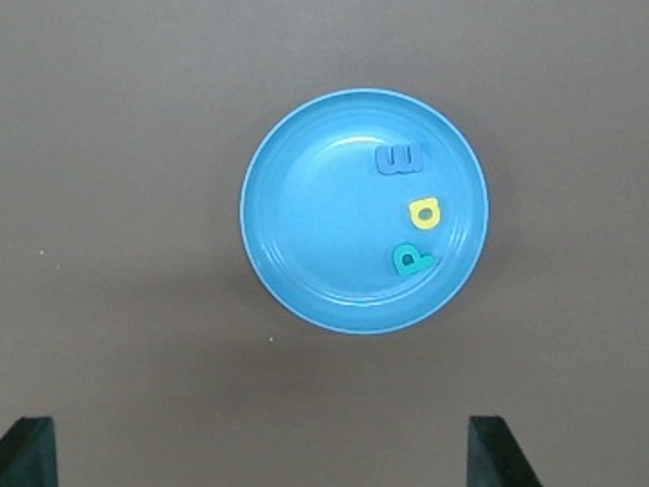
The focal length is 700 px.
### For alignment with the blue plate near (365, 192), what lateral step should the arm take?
5.6 cm right

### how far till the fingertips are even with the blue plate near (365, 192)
41.1 cm

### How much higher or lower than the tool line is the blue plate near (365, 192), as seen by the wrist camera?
0.7 cm up

